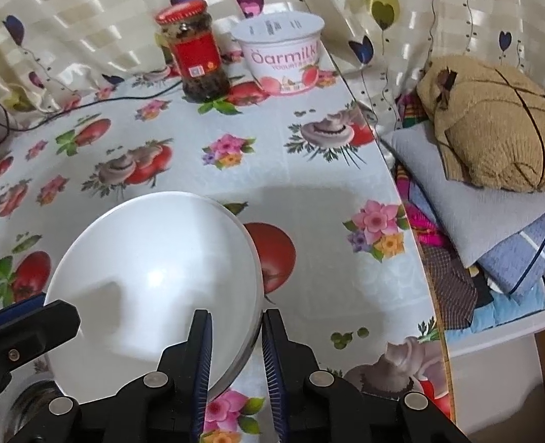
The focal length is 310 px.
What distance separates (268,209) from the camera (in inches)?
10.50

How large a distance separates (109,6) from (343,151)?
432mm

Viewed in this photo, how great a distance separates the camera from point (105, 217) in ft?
0.486

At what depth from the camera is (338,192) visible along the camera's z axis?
268 millimetres

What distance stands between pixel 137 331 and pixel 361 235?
175 mm

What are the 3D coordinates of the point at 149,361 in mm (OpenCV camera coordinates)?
(-64, 74, 144)

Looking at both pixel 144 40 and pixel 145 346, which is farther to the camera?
pixel 144 40

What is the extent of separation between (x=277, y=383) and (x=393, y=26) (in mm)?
540

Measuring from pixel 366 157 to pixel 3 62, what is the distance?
2.133 ft

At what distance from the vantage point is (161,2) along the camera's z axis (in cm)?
36.1

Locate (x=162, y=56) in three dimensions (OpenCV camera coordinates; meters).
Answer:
(-0.182, -0.294, 0.467)

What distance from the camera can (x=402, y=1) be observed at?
0.370m

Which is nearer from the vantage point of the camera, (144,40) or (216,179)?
(216,179)

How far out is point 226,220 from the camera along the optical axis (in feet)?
0.462

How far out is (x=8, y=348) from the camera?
8.0 centimetres

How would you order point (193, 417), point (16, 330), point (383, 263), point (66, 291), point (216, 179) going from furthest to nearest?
1. point (216, 179)
2. point (383, 263)
3. point (66, 291)
4. point (16, 330)
5. point (193, 417)

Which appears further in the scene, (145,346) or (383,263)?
(383,263)

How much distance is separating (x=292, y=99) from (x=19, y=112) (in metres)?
0.549

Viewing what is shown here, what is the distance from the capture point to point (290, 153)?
30.7 centimetres

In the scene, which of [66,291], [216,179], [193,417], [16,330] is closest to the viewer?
[193,417]

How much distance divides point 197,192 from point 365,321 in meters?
0.191

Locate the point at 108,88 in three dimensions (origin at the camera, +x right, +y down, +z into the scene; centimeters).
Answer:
(-30.3, -26.1, 49.7)

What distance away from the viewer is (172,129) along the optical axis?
1.204 feet
